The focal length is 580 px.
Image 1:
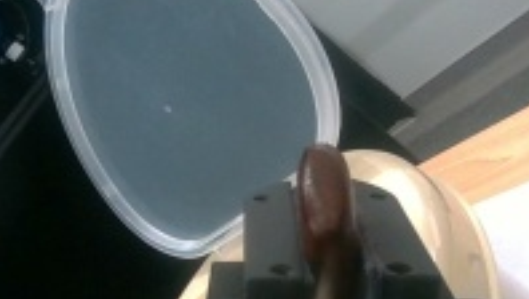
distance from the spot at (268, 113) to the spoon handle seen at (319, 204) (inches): 4.6
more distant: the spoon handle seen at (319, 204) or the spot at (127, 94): spot at (127, 94)
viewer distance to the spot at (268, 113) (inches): 8.1
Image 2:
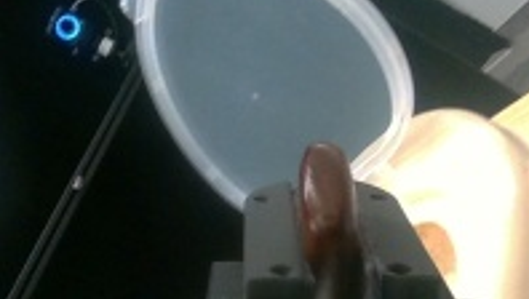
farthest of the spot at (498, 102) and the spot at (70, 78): spot at (498, 102)
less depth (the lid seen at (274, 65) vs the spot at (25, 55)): lid seen at (274, 65)
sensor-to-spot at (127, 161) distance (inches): 52.1
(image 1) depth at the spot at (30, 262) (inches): 46.1
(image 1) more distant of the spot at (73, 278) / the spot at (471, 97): spot at (471, 97)
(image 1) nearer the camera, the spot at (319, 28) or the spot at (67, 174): spot at (67, 174)
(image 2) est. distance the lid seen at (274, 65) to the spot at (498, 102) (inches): 66.0
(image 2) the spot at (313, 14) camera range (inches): 8.2
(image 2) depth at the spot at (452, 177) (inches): 7.7
